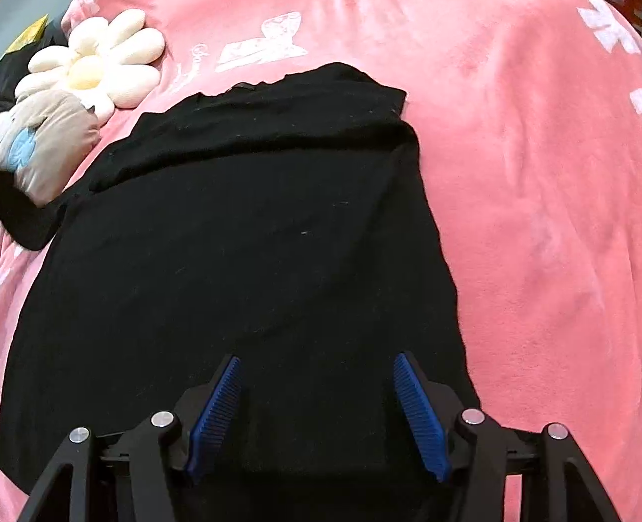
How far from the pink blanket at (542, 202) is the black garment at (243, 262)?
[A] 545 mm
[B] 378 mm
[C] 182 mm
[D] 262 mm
[D] 262 mm
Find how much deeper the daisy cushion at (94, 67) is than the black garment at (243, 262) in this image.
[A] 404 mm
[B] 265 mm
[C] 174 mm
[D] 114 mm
[A] 404 mm
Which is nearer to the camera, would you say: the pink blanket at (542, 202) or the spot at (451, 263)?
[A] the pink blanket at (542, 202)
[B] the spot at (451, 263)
[B] the spot at (451, 263)
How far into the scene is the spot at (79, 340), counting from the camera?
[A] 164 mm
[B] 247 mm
[A] 164 mm
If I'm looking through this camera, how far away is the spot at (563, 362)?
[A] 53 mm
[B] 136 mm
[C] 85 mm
[B] 136 mm
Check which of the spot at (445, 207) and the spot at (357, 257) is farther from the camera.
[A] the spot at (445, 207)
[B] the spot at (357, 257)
[A] the spot at (445, 207)
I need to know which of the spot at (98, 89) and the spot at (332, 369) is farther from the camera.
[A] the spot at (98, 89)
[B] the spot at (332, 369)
[A] the spot at (98, 89)
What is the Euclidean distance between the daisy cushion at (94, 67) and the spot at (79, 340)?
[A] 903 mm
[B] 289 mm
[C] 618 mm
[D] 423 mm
[A] 903 mm
